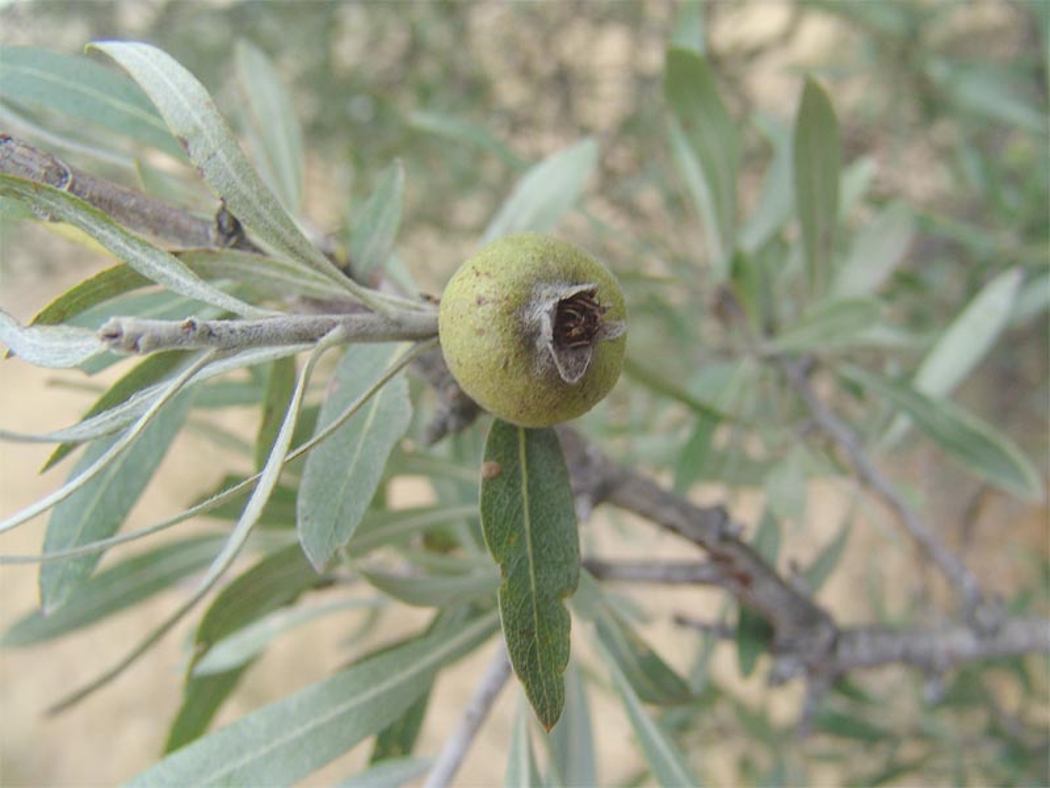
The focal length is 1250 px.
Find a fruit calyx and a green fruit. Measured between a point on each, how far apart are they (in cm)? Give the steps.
Fruit calyx: pixel (571, 327), depth ≈ 15.9 cm
Green fruit: pixel (533, 330), depth ≈ 15.6 cm
Offset in the image plane ≈ 0.5 cm
Depth offset = 15.9 − 15.6 = 0.3 cm
Straight-line distance = √(offset in the image plane² + depth offset²) = √(0.5² + 0.3²) = 0.6 cm
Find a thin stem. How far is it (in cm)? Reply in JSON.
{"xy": [259, 331], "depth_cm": 15.9}
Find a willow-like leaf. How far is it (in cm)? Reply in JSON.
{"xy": [232, 537], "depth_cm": 14.7}
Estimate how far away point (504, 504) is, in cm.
17.4
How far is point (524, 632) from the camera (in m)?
0.17
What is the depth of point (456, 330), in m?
0.16
